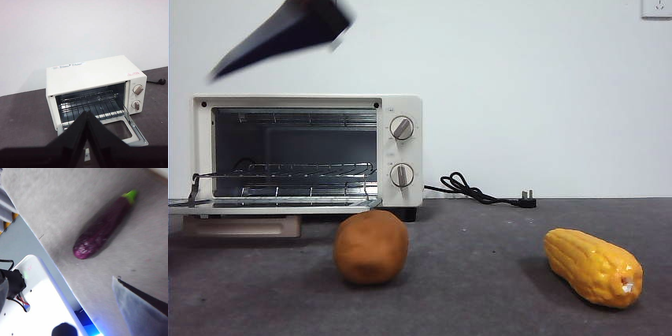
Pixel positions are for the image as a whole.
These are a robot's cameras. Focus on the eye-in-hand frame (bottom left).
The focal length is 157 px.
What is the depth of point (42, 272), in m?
0.368
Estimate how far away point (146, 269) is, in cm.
26.5
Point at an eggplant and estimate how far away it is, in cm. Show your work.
Position in the image: (101, 225)
Endpoints: (75, 256), (136, 196)
Size in the image = √((136 - 75)² + (256 - 196)²) = 86 px
Real size ≈ 16.3 cm
Depth = focal length × real size / size in the image = 157 × 16.3 / 86 = 29.8 cm
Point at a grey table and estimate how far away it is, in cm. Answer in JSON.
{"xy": [63, 199], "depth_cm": 38.5}
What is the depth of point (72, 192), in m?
0.377
